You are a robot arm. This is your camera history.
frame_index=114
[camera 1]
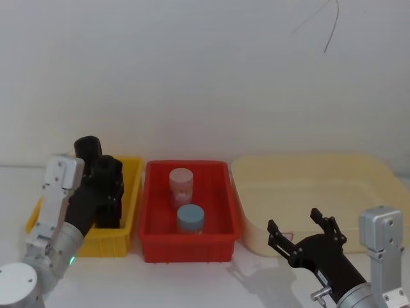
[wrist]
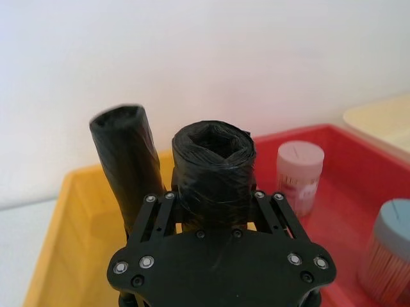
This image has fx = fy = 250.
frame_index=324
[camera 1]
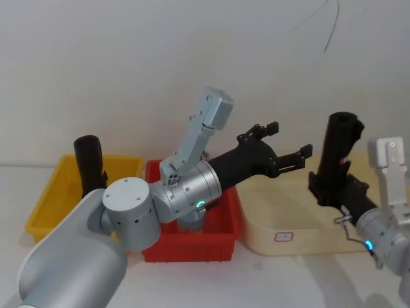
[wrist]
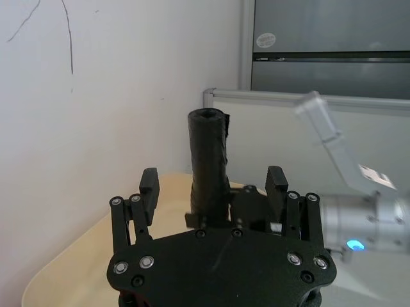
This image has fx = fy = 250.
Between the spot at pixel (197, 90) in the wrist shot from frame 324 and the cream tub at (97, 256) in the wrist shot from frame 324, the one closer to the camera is the cream tub at (97, 256) in the wrist shot from frame 324.
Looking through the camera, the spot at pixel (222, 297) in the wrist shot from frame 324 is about 0.086 m away.
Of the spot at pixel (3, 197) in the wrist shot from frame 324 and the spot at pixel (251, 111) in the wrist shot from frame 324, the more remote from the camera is the spot at pixel (251, 111) in the wrist shot from frame 324.
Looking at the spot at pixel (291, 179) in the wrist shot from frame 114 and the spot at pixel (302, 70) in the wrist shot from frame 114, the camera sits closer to the spot at pixel (291, 179) in the wrist shot from frame 114.
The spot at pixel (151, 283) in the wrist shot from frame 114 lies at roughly 0.091 m from the camera.
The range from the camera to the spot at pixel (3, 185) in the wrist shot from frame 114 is 0.355 m.
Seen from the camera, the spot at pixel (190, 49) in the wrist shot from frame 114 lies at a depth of 0.334 m.
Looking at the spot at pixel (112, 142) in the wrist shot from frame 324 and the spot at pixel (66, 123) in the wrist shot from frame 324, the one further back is the spot at pixel (112, 142) in the wrist shot from frame 324.
